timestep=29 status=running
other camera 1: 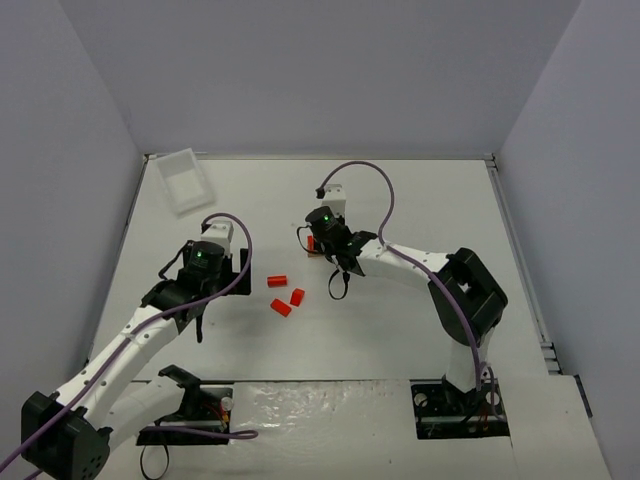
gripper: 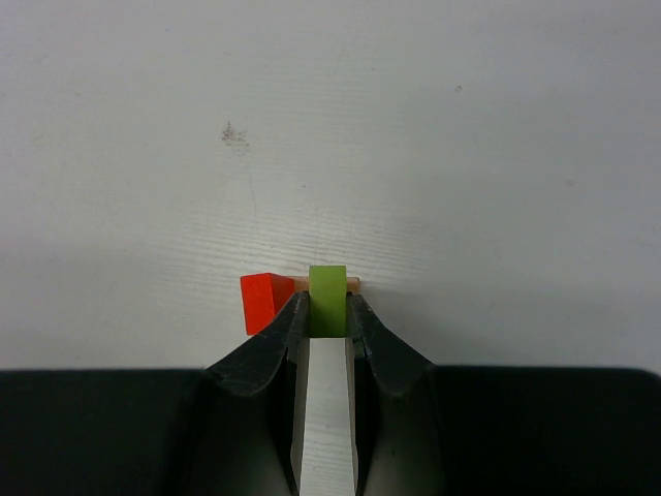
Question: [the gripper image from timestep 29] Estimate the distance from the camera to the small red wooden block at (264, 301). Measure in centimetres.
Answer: 16.4 centimetres

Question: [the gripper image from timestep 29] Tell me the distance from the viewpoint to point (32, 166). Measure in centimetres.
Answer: 26.4 centimetres

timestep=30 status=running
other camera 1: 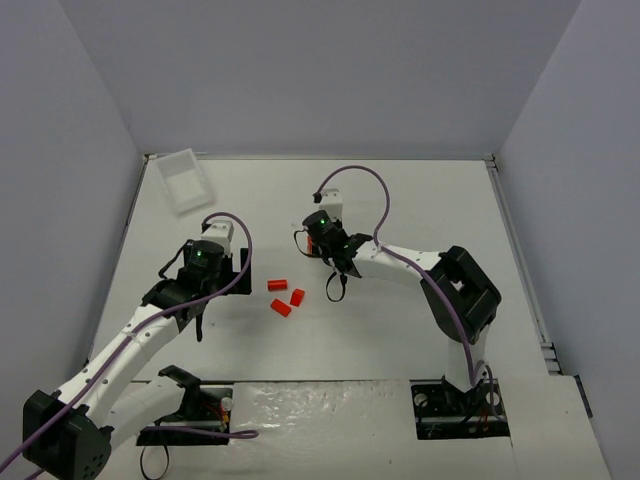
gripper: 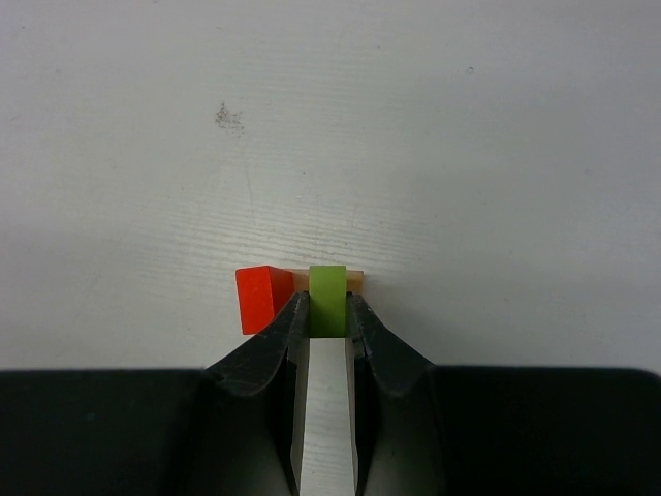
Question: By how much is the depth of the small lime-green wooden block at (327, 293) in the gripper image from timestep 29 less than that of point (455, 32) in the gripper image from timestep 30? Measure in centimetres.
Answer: 8.5 centimetres

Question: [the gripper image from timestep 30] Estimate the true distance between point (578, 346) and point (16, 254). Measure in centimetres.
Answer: 31.7 centimetres

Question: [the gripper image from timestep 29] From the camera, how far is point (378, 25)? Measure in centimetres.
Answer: 25.3 centimetres

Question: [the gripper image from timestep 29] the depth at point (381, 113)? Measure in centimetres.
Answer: 24.5 centimetres

